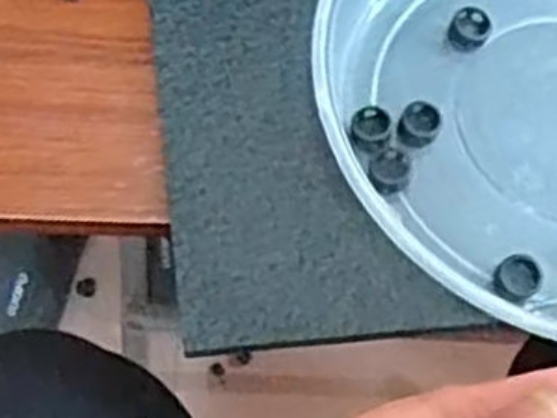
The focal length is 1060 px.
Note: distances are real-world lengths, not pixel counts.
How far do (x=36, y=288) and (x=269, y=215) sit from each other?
60.9 cm

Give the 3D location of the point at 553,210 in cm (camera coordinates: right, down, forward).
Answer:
(11.3, 0.1, 44.2)

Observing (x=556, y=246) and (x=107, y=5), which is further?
(x=107, y=5)

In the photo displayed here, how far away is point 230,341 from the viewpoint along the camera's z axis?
0.405 m

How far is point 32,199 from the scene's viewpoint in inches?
17.54

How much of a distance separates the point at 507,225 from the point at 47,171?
0.639 ft

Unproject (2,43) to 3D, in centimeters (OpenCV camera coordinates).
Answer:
(-12.9, -7.8, 48.9)

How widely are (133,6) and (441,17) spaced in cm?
14.3

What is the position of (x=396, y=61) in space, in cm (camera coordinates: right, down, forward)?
(5.2, -6.6, 47.0)

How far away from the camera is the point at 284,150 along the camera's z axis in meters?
0.446

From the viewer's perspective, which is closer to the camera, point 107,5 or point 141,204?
point 141,204

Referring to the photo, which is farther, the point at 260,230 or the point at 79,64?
the point at 79,64

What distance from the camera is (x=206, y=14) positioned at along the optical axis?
481mm

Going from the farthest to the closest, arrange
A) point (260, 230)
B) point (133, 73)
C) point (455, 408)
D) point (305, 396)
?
point (305, 396)
point (133, 73)
point (260, 230)
point (455, 408)

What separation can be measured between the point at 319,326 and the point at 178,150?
0.097m

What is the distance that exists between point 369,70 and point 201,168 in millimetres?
89

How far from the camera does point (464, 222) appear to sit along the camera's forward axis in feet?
1.430

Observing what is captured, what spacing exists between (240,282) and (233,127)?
7.3 centimetres

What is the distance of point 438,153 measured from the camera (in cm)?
44.7

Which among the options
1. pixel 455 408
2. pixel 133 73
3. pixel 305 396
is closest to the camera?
pixel 455 408

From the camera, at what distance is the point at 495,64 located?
47.1 cm

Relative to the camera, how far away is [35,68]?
18.87 inches

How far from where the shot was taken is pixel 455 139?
1.479ft
